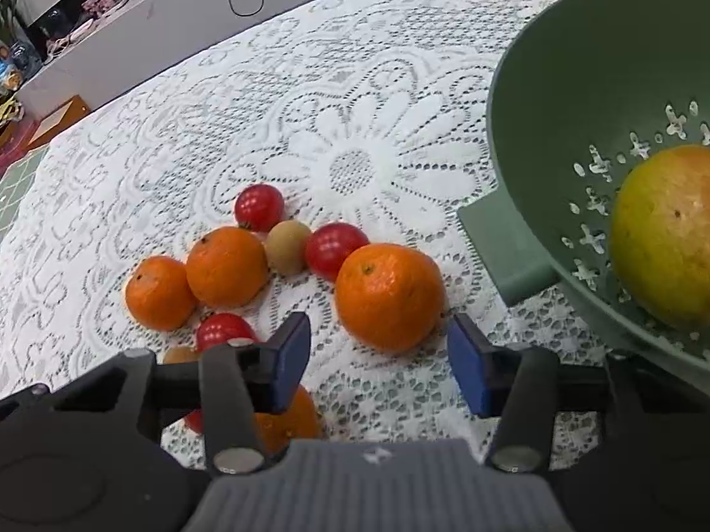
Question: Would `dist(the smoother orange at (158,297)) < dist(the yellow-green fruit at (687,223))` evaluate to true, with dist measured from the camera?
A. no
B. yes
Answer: A

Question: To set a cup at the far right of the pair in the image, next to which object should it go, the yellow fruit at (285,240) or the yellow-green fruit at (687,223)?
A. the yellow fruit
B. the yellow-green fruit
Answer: B

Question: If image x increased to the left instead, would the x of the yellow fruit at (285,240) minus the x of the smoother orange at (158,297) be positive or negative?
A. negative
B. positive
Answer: A

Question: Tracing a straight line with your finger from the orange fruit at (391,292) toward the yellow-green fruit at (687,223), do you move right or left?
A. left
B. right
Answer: B

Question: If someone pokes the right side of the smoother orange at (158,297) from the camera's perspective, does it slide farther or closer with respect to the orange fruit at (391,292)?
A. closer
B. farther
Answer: B

